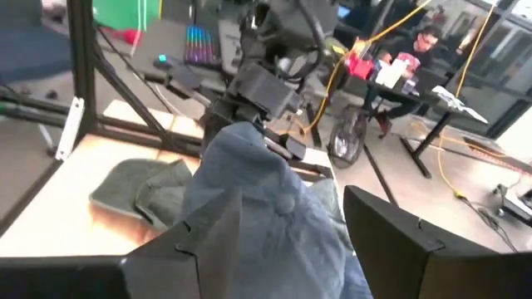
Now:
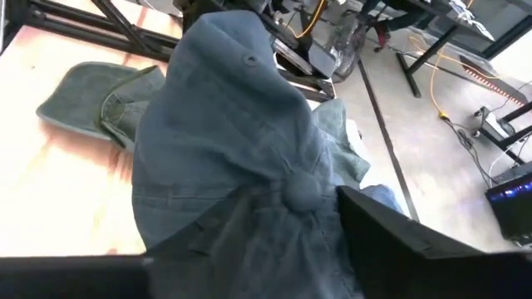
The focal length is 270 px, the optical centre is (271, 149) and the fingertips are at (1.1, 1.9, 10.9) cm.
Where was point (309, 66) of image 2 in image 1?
[289, 152]
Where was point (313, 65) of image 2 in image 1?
[291, 151]
